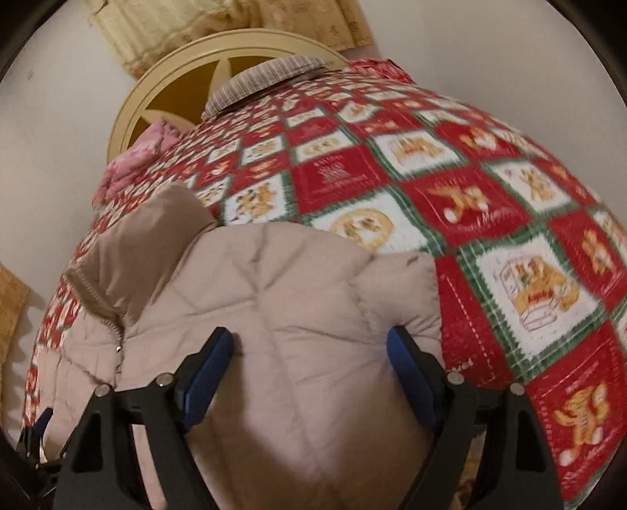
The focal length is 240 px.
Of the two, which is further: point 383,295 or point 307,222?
point 307,222

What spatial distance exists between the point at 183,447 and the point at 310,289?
97 mm

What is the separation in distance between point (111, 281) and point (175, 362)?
3.80 inches

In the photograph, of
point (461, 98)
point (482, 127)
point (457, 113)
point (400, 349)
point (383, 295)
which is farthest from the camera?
point (461, 98)

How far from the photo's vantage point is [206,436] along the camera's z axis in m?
0.093

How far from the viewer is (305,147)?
0.300 m

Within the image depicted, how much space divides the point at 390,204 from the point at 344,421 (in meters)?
0.151

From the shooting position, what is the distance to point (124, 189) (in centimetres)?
83.8

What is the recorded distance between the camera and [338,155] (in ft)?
0.813

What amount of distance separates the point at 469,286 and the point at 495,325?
2.8cm

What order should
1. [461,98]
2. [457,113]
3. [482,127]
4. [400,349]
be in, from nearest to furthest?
[400,349] → [482,127] → [457,113] → [461,98]

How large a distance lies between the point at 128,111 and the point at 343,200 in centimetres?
164.9

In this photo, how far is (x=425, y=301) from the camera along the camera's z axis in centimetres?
10.5

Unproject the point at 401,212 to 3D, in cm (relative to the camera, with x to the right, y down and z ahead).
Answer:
(7.0, -3.9, 16.3)

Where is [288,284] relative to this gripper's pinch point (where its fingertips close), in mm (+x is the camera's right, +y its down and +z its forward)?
(-10, -27, 5)

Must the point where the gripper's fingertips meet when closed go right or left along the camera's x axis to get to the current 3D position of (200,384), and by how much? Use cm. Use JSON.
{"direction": "left", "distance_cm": 4.0}

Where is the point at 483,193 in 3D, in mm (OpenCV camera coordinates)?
(140, -57, 144)

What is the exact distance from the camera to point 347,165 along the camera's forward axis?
0.229 m

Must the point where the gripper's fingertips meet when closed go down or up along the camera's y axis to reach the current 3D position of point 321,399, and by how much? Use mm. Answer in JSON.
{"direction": "down", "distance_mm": 20}

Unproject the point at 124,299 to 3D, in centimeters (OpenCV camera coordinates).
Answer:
(-15.6, 2.8, 16.4)

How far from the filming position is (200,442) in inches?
3.57

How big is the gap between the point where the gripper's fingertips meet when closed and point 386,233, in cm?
8.5

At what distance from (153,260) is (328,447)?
0.185 m

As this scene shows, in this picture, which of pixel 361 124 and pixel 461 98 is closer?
pixel 361 124

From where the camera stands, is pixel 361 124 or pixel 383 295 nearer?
pixel 383 295

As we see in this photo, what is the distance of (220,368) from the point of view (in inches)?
3.87

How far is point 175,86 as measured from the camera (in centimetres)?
93.2
